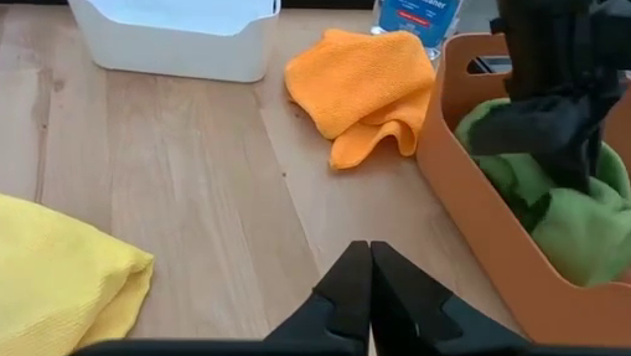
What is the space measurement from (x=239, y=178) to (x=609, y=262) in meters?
0.289

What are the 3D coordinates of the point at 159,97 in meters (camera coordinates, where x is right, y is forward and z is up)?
(-0.153, 0.403, 0.079)

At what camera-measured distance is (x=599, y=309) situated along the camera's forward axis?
0.745 feet

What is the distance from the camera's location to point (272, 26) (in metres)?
0.406

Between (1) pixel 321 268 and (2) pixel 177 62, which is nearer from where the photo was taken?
(1) pixel 321 268

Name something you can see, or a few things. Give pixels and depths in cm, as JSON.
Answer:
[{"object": "tub", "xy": [494, 220], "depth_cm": 29.3}, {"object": "towel", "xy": [579, 213], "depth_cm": 28.0}]

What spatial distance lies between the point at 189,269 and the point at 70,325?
8.1 cm

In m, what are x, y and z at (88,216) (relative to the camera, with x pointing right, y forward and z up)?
(-0.168, 0.305, -0.029)

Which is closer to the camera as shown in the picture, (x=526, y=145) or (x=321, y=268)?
(x=526, y=145)

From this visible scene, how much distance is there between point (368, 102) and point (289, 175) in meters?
0.109

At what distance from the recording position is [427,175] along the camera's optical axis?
1.235 ft

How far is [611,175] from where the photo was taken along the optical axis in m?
0.308

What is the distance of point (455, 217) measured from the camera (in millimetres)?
346

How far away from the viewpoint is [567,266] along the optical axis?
0.283 meters

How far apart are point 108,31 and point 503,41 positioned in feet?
1.200

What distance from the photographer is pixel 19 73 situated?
1.287 feet

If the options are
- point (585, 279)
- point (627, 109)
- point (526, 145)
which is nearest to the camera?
point (526, 145)

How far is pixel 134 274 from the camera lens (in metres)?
0.274
